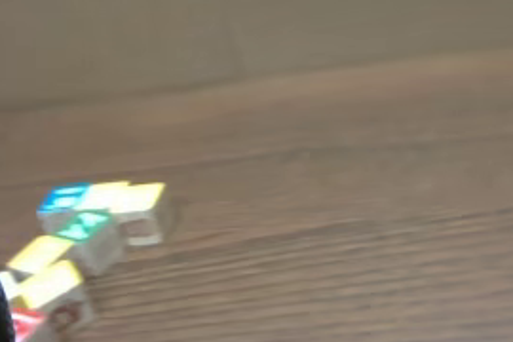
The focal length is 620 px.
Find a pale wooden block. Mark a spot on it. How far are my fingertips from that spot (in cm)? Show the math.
Where the fingertips would meet: pixel (302, 311), depth ~ 9.5 cm
Pale wooden block: pixel (54, 289), depth ~ 35.9 cm
Ahead = object depth - fingertip depth = 35.9 - 9.5 = 26.4 cm
Right of the fingertips ~ -14.6 cm
Down from the fingertips ~ 8.5 cm
Total distance = sqrt(ahead**2 + right**2 + down**2) = sqrt(26.4**2 + (-14.6)**2 + 8.5**2) = 31.3 cm
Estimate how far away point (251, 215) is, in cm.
43.9
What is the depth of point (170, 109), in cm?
63.0
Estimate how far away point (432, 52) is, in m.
0.63
